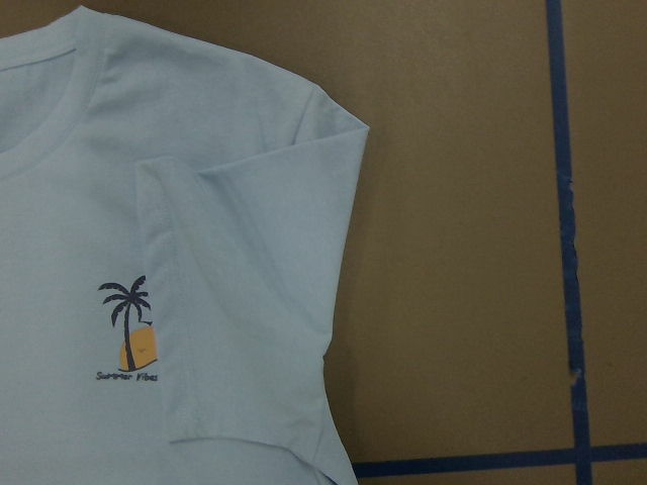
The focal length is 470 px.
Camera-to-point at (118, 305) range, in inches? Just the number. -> 11.9
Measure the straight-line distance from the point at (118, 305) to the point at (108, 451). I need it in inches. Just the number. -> 3.6
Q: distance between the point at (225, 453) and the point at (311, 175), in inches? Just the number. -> 7.2
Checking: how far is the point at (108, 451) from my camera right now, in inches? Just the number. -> 11.7
